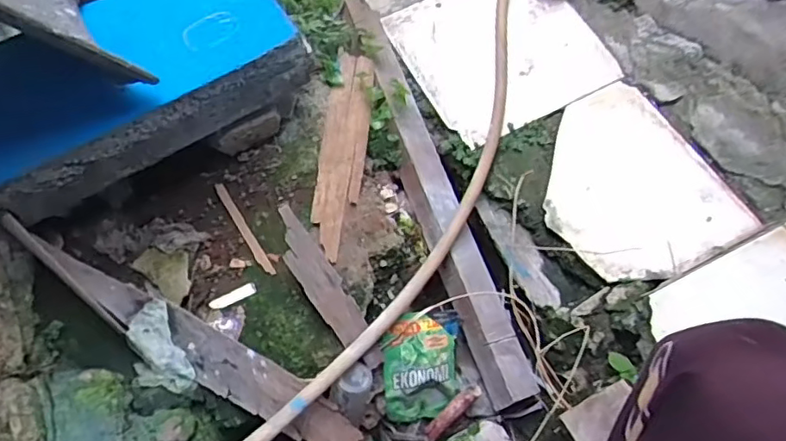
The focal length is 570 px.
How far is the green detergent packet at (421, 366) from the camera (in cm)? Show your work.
Edge pixels: (417, 312), (417, 420)
Actual size: about 14.6 cm
Size in the image = 420 - 312 = 108 px
Depth = focal length * actual size / size in the image = 570 * 14.6 / 108 = 77.1 cm
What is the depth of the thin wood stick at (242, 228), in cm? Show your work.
Edge pixels: (218, 183), (271, 275)
Actual size: about 14.4 cm
Size in the image = sqrt((271 - 218)^2 + (275 - 183)^2) = 106 px
Depth = focal length * actual size / size in the image = 570 * 14.4 / 106 = 77.4 cm
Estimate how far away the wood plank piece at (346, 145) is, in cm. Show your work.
Edge pixels: (358, 55), (326, 257)
Actual size: about 29.3 cm
Size in the image = sqrt((358 - 326)^2 + (257 - 55)^2) = 205 px
Depth = focal length * actual size / size in the image = 570 * 29.3 / 205 = 81.5 cm
